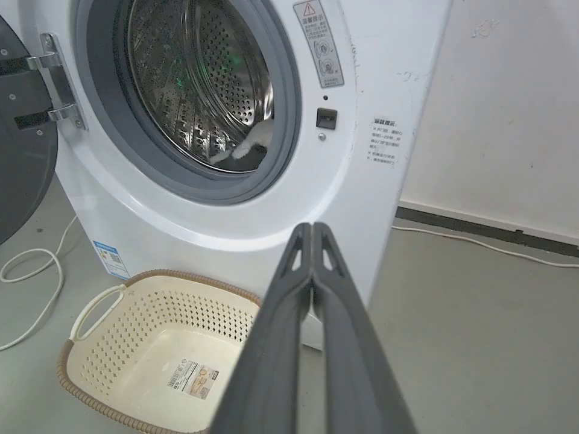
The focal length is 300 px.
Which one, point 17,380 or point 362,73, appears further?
point 17,380

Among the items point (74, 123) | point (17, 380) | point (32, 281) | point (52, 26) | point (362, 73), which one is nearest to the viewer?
point (362, 73)

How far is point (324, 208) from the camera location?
37.9cm

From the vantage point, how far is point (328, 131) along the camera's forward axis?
337 mm

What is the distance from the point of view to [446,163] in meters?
0.82

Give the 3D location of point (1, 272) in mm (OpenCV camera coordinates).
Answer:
(-761, 146, 789)

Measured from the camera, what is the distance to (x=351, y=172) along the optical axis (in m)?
0.33

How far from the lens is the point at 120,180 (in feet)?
1.76

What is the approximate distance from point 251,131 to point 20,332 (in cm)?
67.2

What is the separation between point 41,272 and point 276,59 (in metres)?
0.85

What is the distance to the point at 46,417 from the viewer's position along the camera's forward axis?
52.2cm

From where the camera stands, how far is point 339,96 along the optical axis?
31.1 cm

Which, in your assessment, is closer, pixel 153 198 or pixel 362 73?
pixel 362 73

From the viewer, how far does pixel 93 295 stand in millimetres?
730

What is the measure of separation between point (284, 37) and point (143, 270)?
560mm

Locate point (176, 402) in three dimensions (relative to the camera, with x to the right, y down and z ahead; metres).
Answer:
(-0.202, 0.332, 0.533)

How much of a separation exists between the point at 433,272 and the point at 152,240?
0.69 metres

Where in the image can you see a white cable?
(62, 281)
